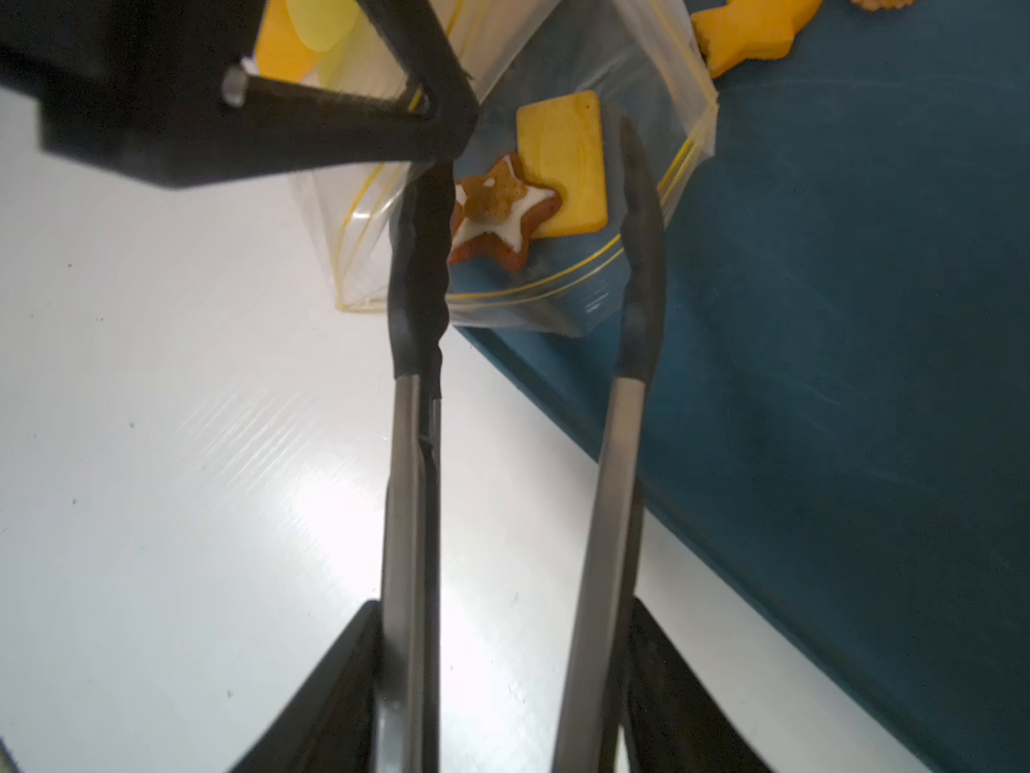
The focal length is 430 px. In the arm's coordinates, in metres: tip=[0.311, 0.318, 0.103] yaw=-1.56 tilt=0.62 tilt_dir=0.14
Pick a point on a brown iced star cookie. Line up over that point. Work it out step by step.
Brown iced star cookie: pixel (498, 210)
Spot straight below the gripper: (514, 541)
Gap right in the image ≈ -0.006 m
Gap up in the image ≈ 0.127 m
Image right, in the arm's axes = (cos(yaw), sin(yaw)) = (cos(-1.56), sin(-1.56)) = (0.011, -1.000)
Image up, in the arm's axes = (-sin(yaw), cos(yaw)) = (1.000, 0.011)
Move = gap right * image right + gap up * image up = -0.006 * (0.011, -1.000) + 0.127 * (1.000, 0.011) = (0.127, 0.007) m
New position = tip + move = (0.311, 0.318) + (0.127, 0.007) = (0.438, 0.325) m
Length of the move = sqrt(0.127^2 + 0.007^2) = 0.127 m
Lined up before the move (within 0.02 m)? 0.127 >= 0.02, so no
